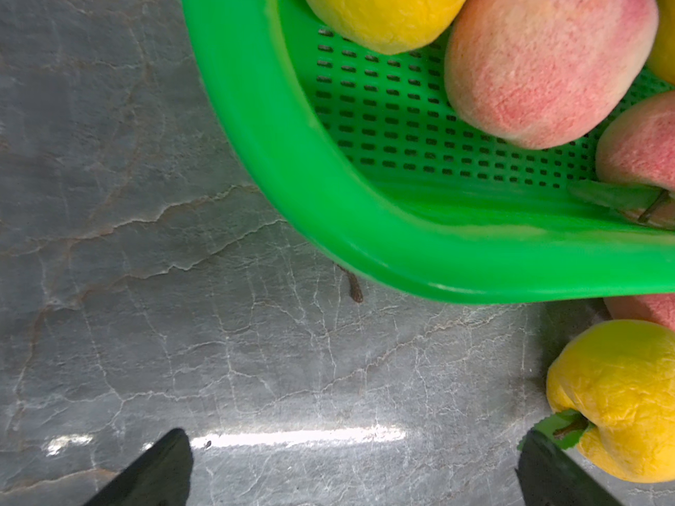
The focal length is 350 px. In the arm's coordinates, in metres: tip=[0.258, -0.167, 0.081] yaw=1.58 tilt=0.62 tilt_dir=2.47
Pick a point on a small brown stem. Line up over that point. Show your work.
Small brown stem: at (354, 288)
Where the gripper would land: (286, 369)
Error right in the picture: about 0.033 m
Error up in the picture: about 0.034 m
Picture right, in the arm's axes = (cos(yaw), sin(yaw)) = (cos(1.58), sin(1.58)) = (-0.009, 1.000)
Picture up, in the arm's axes = (-sin(yaw), cos(yaw)) = (-1.000, -0.009)
Move = error right * picture right + error up * picture up = 0.033 * (-0.009, 1.000) + 0.034 * (-1.000, -0.009) = (-0.034, 0.033) m
New position = tip + move = (0.258, -0.167) + (-0.034, 0.033) = (0.224, -0.134) m
Length of the move = sqrt((-0.034)^2 + 0.033^2) = 0.047 m
Lined up already (within 0.02 m)? 0.047 >= 0.02, so no
